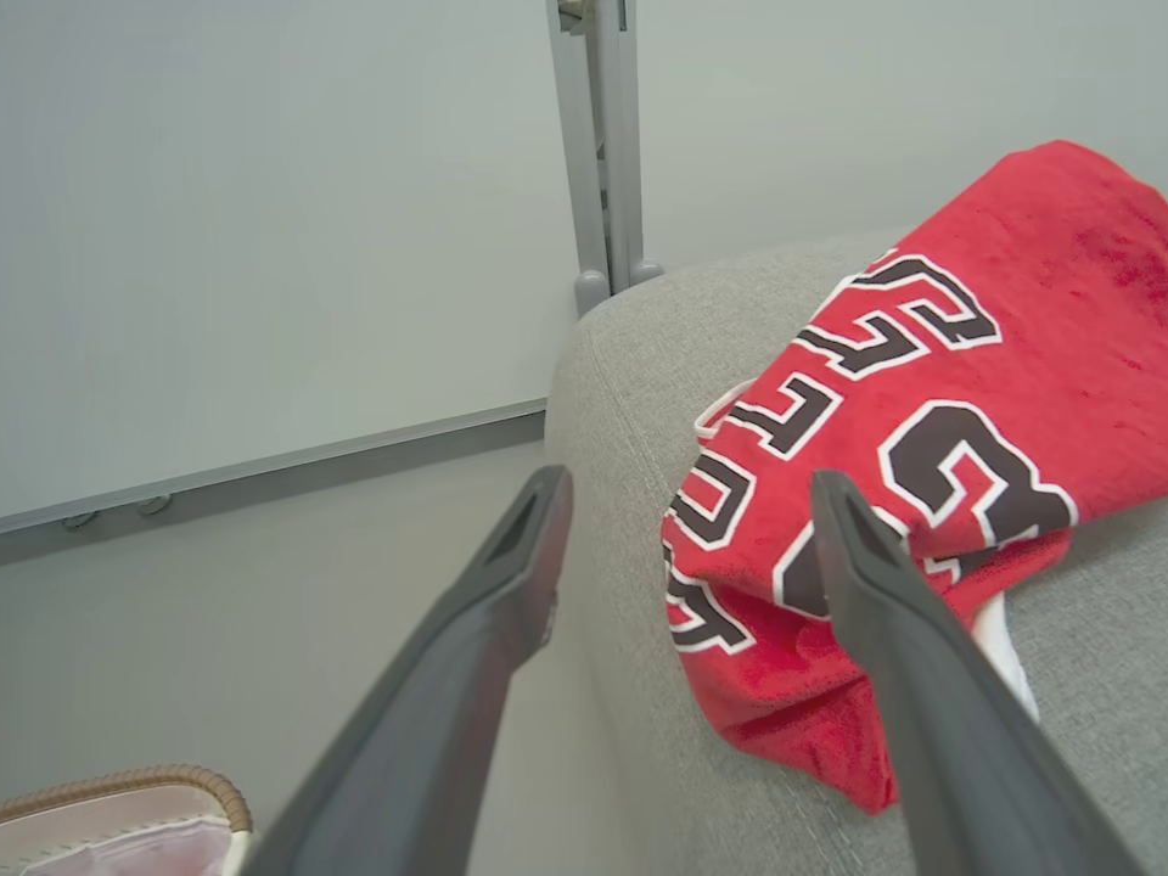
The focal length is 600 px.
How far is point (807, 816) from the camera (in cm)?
18.3
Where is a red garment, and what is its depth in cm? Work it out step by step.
Location: (1023, 375)
Endpoints: (803, 328), (1043, 567)
Span in the image = √((1043 - 803)² + (567 - 328)²) = 339 px
Actual span ≈ 10.2 cm
Depth = focal length × actual span / span in the image = 600 × 10.2 / 339 = 18.1 cm
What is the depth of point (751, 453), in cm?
17.6
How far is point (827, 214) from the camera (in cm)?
74.7
